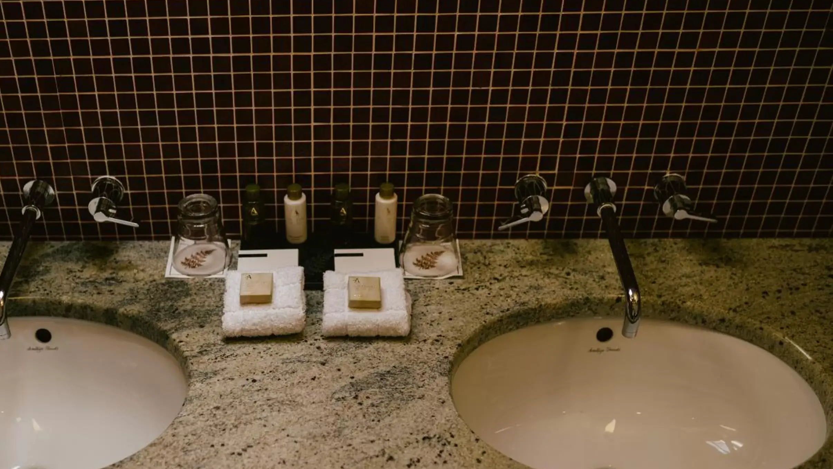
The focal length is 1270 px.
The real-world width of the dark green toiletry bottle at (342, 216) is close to 0.03 metres.
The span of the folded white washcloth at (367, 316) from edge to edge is 0.11 metres.
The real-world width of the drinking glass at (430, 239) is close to 0.07 metres.
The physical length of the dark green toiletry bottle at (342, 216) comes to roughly 0.09 metres.
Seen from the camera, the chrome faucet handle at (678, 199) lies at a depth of 1.66 metres.
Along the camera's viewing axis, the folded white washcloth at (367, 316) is 1.57 metres out.
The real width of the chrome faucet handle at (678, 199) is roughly 0.04 metres.
